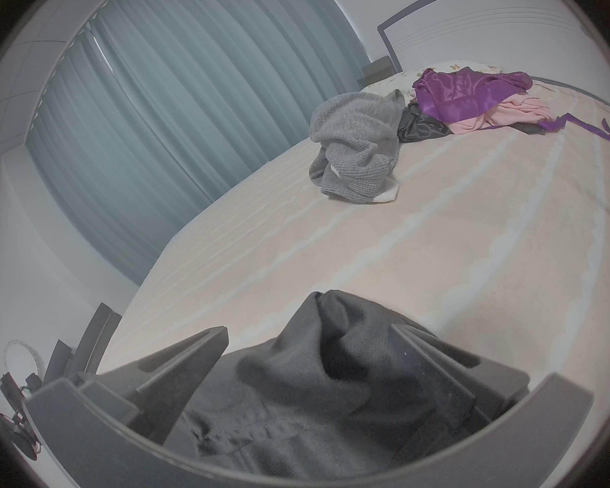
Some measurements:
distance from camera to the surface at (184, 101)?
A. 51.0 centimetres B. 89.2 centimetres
B
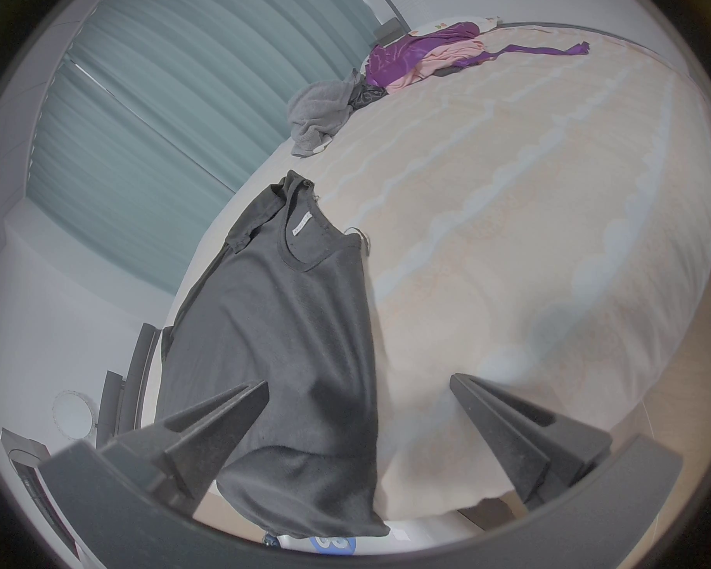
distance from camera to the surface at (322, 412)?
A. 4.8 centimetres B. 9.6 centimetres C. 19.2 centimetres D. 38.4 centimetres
B
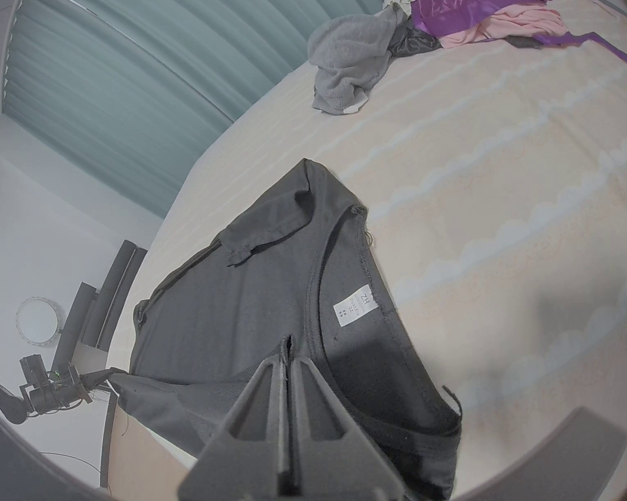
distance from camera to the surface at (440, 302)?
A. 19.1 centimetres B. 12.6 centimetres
B
